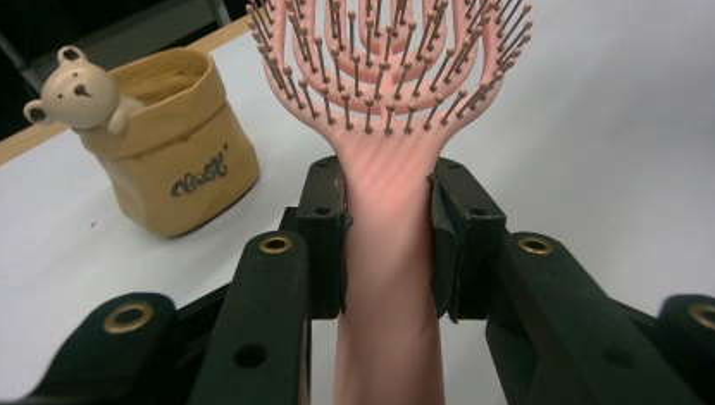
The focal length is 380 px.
Operator: Would you say pixel column 421, row 200 sits under 5 centimeters away from the camera? Write 1 for yes and 0 for no.
Robot: 0
Operator: Please report the distance between the lens and the pot near column 180, row 159. Reply in plain English.
Robot: The depth is 19.2 centimeters.
Operator: Checking: how far is pixel column 78, row 230 from my camera right now? Reply in plain English.
Robot: Roughly 24.2 centimeters.
Operator: Farther one, pixel column 18, row 199 or pixel column 92, row 45? Reply in plain English.
Robot: Pixel column 92, row 45, I'd say.
Operator: Which is nearer to us in this shot, pixel column 99, row 57 or pixel column 703, row 140? Reply in plain English.
Robot: Going with pixel column 703, row 140.
Operator: How far is the pot near column 180, row 159 to pixel column 18, row 199? Reply in plain English.
Robot: I get 18.3 centimeters.
Operator: Give the depth of pixel column 533, row 123 relative to the camera. Reply in plain English.
Robot: It's about 24.3 centimeters away.
Operator: Measure the straight-line distance from pixel column 99, row 57 to pixel column 92, row 45. Reply in plain English.
Robot: About 4.5 centimeters apart.
